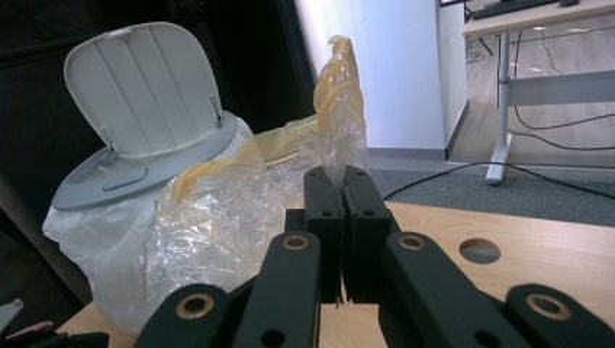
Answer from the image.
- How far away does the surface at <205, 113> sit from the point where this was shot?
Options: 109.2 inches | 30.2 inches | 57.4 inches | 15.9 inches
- 15.9 inches
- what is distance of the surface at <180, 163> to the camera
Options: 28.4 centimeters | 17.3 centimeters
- 28.4 centimeters
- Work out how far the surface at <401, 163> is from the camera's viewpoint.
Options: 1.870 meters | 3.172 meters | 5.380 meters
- 1.870 meters
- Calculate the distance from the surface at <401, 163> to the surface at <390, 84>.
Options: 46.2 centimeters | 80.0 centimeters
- 46.2 centimeters
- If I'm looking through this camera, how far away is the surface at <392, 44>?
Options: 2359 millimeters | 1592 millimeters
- 1592 millimeters
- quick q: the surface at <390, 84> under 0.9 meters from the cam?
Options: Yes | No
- No
